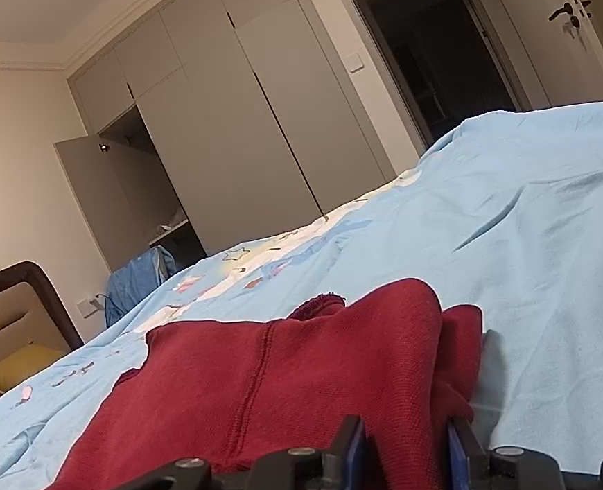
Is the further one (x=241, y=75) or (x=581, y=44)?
(x=241, y=75)

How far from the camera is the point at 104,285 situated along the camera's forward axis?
3095 mm

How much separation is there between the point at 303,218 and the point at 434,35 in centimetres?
228.8

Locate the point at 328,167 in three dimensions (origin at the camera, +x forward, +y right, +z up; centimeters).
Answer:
(305.3, 15.6, 46.5)

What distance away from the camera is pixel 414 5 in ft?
13.355

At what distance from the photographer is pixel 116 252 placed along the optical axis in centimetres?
329.6

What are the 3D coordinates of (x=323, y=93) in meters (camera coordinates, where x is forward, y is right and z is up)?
(2.978, 0.106, 0.909)

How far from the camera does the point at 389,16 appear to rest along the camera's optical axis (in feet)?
13.360

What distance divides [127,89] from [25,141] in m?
0.797

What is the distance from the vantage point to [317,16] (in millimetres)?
2899

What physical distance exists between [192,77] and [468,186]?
116.08 inches

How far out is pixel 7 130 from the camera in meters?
2.835

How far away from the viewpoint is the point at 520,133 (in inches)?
29.42

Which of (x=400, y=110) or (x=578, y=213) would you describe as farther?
(x=400, y=110)

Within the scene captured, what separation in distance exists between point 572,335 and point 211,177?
10.549 ft

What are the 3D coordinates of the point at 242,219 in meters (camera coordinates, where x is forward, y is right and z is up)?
(3.263, -0.381, 0.166)

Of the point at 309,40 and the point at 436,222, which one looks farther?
the point at 309,40

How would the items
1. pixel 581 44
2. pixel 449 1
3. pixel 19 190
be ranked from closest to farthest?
pixel 581 44
pixel 19 190
pixel 449 1

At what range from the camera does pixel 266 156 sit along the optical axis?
123.55 inches

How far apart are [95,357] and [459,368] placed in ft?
4.341

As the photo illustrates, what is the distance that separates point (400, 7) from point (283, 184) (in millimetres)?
2146

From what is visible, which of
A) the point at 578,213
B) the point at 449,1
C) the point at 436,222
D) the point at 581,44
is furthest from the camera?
the point at 449,1

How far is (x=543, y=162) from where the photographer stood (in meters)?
0.492
